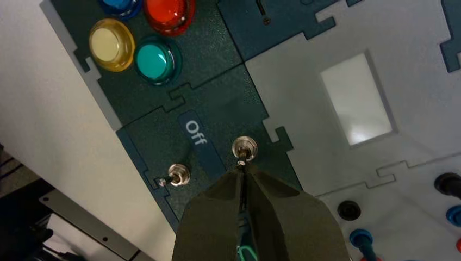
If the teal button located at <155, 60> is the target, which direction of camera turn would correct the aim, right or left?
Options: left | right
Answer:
left
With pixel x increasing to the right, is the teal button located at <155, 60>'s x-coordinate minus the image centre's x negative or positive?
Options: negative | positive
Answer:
negative
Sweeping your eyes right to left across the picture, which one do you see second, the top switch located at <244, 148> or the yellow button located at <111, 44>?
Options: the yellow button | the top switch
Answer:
the yellow button
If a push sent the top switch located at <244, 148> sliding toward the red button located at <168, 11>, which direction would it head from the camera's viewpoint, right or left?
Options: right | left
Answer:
left
